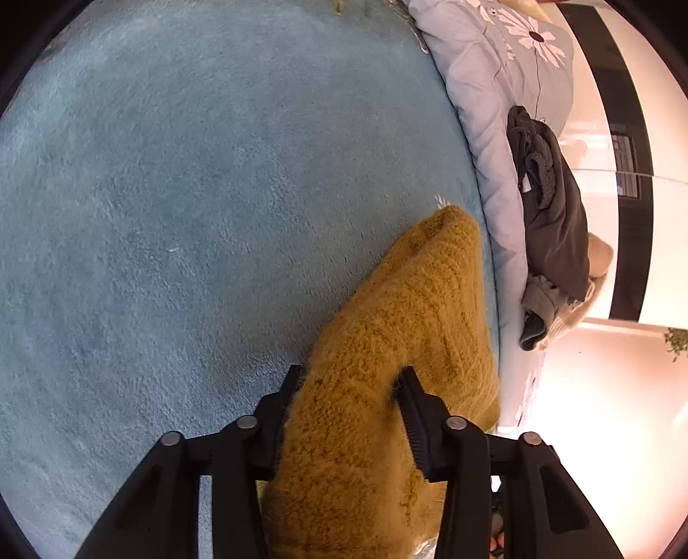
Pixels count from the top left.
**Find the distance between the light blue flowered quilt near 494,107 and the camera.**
22.4 cm

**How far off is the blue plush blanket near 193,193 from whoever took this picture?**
8.1 cm

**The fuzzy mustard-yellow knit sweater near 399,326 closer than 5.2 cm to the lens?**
no

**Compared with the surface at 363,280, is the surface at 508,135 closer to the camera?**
no

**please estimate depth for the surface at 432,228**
16.1 cm

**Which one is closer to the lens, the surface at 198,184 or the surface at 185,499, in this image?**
the surface at 185,499

